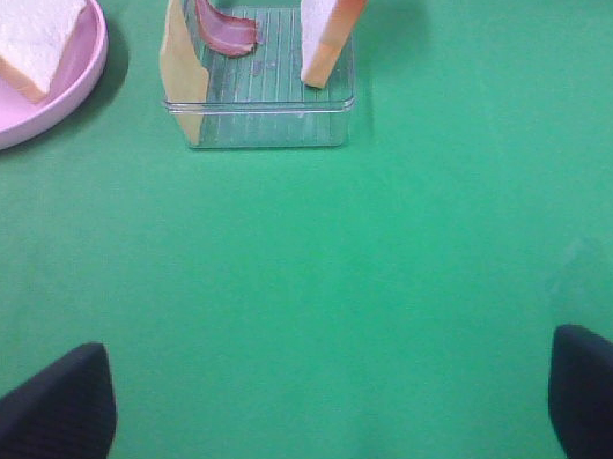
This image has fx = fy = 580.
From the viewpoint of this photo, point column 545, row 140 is 0.43 m away.
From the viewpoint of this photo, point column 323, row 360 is 0.34 m away.
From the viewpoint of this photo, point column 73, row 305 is 0.37 m away.
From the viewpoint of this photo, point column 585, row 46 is 0.49 m away.
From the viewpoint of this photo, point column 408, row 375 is 0.34 m away.
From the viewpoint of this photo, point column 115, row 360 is 0.35 m away.
